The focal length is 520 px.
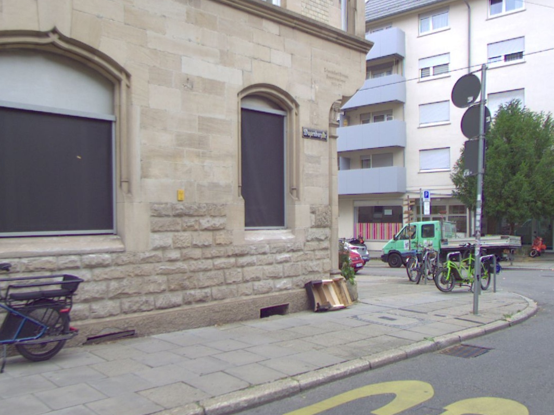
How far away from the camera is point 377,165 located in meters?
35.3

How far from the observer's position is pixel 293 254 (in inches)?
347

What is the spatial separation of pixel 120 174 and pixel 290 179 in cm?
336

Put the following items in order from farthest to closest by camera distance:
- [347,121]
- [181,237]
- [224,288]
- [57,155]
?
1. [347,121]
2. [224,288]
3. [181,237]
4. [57,155]

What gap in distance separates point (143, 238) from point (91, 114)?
5.47ft

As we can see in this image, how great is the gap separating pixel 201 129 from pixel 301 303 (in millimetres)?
3372

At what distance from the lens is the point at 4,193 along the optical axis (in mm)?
5537

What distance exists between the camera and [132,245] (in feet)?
21.5

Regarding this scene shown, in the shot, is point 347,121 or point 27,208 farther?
point 347,121

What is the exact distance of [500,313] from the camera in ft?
30.2

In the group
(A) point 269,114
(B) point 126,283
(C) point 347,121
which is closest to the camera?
(B) point 126,283

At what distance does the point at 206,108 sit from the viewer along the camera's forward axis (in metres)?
7.50

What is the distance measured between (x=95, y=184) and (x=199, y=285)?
2051 mm

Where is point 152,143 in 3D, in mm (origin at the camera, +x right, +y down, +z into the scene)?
(-1678, -835, 6817)

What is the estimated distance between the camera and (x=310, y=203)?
920cm

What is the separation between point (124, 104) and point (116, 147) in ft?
1.78

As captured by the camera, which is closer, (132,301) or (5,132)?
(5,132)

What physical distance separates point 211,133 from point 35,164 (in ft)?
8.70

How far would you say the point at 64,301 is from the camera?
5.33 metres

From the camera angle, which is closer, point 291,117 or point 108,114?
point 108,114

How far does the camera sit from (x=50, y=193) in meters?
5.90

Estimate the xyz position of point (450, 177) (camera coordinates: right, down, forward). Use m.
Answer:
(10.67, -1.77, 34.05)

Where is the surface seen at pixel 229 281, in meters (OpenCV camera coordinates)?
(-0.73, 1.07, 7.76)
